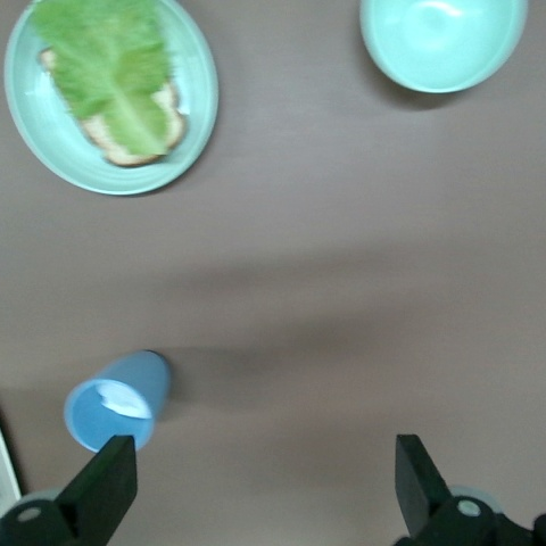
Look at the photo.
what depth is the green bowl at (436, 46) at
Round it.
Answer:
approximately 17in
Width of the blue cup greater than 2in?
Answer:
yes
